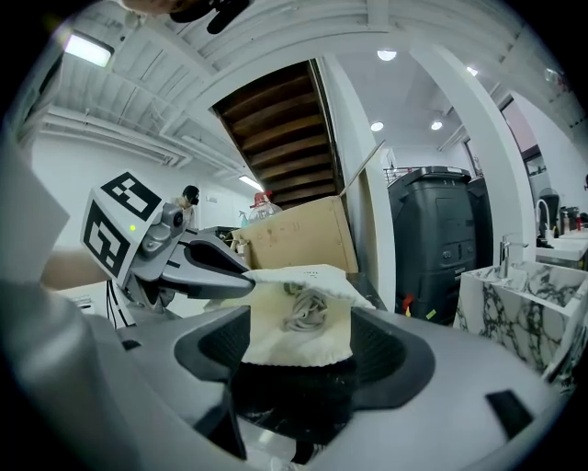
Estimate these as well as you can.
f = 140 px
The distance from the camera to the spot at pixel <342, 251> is 0.50 m.
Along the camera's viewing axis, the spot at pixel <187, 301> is 0.34 m out.
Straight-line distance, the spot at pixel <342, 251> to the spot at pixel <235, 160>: 2.95 m.
